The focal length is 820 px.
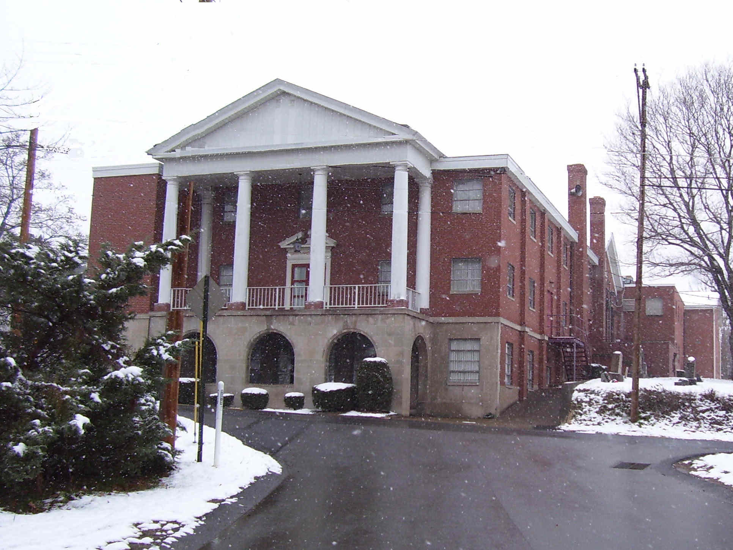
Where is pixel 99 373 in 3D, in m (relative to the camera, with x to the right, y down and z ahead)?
(-3.44, 1.27, 10.57)

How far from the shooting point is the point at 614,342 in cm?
4600

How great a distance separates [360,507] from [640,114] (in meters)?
18.6

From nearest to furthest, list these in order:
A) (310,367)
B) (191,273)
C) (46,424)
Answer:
(46,424) < (310,367) < (191,273)

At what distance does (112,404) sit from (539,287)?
2597cm

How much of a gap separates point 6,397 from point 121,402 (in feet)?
5.60

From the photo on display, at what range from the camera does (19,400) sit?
920 cm

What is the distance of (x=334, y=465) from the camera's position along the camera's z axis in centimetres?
1413

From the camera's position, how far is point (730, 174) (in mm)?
29703

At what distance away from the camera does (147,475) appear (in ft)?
37.6

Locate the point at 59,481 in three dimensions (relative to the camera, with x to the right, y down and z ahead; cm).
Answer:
(-385, 260, 1031)

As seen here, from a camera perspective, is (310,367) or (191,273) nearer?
(310,367)

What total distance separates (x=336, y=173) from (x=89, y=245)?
979 cm

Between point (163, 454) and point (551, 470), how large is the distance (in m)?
6.69

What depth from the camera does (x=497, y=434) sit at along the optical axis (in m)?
19.6

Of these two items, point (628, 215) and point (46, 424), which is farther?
point (628, 215)

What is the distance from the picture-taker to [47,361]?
10398 mm

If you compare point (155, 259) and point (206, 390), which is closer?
point (155, 259)

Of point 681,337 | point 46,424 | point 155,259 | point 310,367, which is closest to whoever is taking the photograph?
point 46,424

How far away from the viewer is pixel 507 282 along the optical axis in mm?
30188

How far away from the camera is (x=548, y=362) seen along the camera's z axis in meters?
36.6

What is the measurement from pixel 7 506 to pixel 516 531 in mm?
5702

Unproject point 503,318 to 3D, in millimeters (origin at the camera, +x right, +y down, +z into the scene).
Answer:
(4871, 1536, 29172)
